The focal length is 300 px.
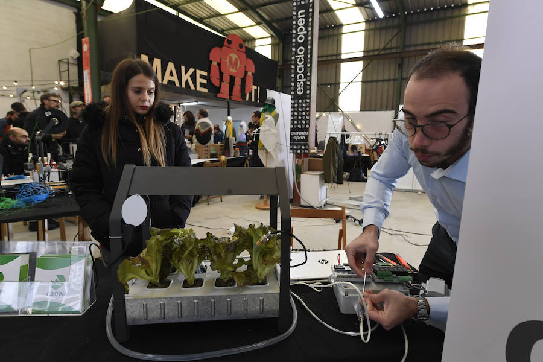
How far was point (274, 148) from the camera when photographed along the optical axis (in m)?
5.04

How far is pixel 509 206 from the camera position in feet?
1.05

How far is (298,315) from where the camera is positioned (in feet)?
2.72

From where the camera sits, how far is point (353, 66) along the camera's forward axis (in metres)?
12.7

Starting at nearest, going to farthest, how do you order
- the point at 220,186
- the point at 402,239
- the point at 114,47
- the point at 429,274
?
the point at 220,186, the point at 429,274, the point at 402,239, the point at 114,47

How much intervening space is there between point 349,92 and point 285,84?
3.03 meters

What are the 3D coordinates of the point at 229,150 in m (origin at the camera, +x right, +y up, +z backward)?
(-0.90, 0.66, -6.47)

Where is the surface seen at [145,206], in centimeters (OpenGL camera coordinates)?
(-31, -6, -74)

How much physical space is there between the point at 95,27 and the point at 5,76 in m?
4.78

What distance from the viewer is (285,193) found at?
746mm

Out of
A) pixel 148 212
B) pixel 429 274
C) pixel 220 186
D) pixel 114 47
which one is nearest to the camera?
pixel 220 186

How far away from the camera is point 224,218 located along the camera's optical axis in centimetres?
461

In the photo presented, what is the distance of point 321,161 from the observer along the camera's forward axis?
5473mm

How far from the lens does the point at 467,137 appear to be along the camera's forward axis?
875 millimetres

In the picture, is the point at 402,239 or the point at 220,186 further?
the point at 402,239

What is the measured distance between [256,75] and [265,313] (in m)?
9.85

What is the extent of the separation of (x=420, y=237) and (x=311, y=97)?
2.64m

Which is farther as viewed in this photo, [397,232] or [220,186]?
[397,232]

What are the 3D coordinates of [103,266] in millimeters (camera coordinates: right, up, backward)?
(-630, -322, -1124)

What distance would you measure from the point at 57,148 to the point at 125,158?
384 centimetres

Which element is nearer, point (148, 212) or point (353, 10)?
point (148, 212)

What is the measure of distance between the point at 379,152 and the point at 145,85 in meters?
7.88

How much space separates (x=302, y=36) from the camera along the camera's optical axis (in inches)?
182
